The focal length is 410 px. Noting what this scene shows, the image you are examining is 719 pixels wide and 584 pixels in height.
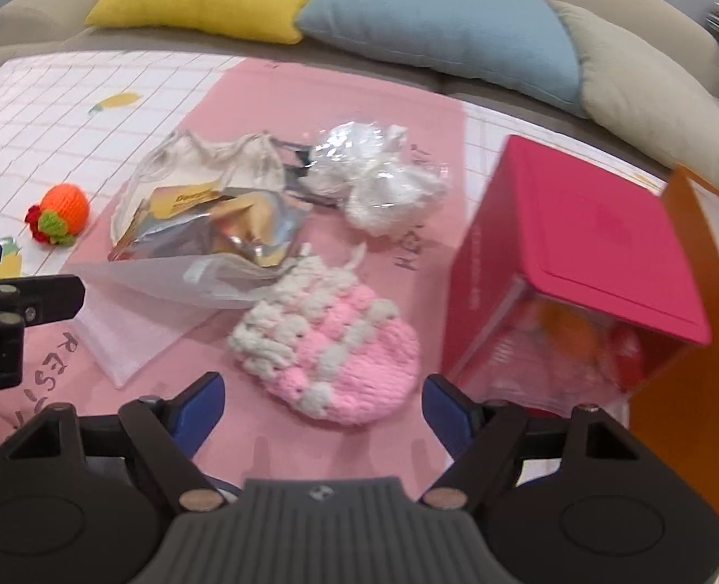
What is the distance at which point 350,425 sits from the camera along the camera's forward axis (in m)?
0.22

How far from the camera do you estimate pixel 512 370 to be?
7.97 inches

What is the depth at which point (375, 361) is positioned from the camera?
214mm

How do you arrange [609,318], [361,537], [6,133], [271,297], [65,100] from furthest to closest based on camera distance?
[65,100] → [6,133] → [271,297] → [609,318] → [361,537]

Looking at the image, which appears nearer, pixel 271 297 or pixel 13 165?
pixel 271 297

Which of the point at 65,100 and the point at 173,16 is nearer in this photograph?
the point at 65,100

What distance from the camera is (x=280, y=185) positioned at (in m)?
0.32

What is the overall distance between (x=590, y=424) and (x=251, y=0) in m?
0.61

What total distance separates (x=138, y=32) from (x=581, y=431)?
76.5 centimetres

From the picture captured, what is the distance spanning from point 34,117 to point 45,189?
0.584 feet

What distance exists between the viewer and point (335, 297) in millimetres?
226

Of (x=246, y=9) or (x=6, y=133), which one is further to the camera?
(x=246, y=9)

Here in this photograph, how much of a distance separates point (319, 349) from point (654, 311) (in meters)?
0.17

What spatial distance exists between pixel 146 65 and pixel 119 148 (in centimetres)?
20.3

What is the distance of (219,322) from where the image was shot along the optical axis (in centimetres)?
24.5

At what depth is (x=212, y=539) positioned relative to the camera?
0.04 meters

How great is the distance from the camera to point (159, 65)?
439 mm

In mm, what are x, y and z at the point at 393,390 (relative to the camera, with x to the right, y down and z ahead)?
(18, 50, 207)

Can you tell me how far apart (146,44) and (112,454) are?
2.191 ft

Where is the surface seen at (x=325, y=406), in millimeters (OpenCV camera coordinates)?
(-16, 57, 200)

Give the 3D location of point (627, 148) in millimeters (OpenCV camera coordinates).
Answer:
(402, -206, 492)

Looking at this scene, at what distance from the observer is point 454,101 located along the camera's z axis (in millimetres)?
460

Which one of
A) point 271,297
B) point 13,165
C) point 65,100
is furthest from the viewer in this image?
point 65,100
